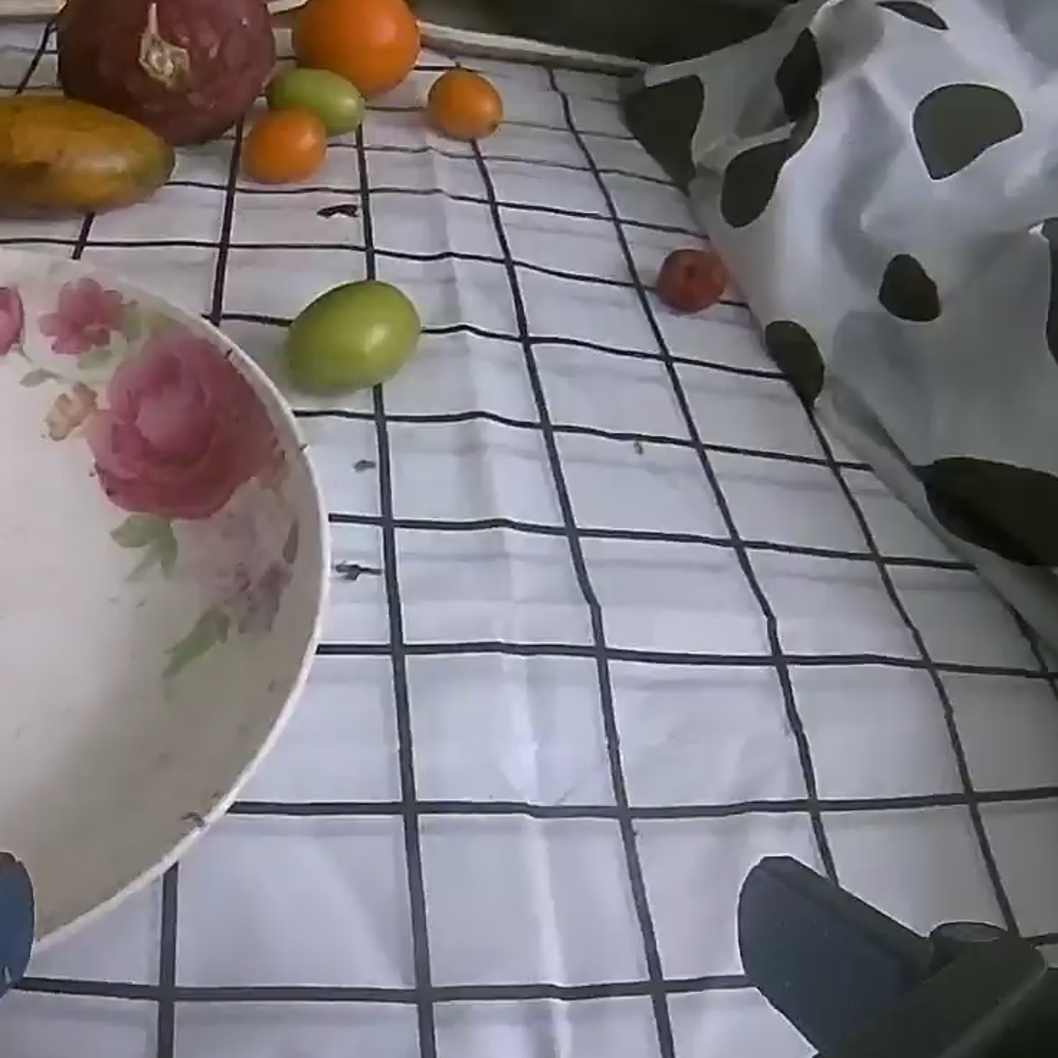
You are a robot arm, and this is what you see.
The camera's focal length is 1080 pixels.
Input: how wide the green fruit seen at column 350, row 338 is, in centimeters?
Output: About 3.7 cm, judging by the image.
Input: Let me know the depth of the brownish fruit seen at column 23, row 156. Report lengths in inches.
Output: Around 12.0 in.
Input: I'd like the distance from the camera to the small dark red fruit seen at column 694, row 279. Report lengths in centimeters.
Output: Looks like 33.7 cm.
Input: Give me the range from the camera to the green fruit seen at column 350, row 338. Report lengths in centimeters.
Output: I'd say 27.7 cm.
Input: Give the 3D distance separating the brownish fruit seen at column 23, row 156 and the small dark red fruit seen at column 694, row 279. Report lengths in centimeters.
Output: About 22.1 cm, straight-line.
